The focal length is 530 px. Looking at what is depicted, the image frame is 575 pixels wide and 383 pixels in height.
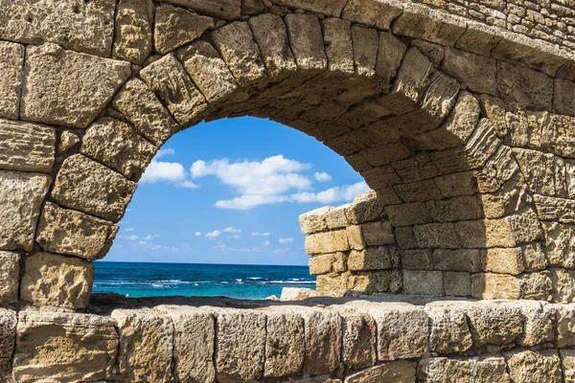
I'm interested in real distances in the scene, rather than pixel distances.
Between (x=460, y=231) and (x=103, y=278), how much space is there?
122ft

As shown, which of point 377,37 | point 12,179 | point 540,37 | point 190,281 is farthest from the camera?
point 190,281

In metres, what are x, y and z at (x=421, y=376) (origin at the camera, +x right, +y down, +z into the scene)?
(1.08, 1.49, 4.29)

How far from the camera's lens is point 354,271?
7.69 metres

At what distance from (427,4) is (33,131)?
11.9ft

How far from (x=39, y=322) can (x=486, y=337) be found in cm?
353

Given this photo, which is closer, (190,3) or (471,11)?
(190,3)

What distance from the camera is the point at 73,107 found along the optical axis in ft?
11.8

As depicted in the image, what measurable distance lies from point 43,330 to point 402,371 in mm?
2635

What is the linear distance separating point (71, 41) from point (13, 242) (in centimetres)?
140

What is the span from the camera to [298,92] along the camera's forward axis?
5.05 m

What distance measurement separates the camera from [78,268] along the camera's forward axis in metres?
3.54

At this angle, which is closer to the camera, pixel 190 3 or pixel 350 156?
pixel 190 3

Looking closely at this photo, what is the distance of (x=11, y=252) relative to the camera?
335cm

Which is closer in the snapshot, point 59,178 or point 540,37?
point 59,178

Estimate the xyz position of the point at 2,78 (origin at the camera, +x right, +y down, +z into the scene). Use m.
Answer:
(-1.83, -0.72, 3.42)

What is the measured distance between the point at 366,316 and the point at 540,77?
3586 mm

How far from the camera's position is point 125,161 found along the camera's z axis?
3746 mm

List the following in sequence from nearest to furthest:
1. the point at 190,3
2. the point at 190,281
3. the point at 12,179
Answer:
1. the point at 12,179
2. the point at 190,3
3. the point at 190,281

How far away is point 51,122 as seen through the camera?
3537 millimetres

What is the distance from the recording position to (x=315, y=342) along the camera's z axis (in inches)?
150

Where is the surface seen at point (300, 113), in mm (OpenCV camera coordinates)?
(139, -839, 5730)

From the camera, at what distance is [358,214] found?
7441 mm
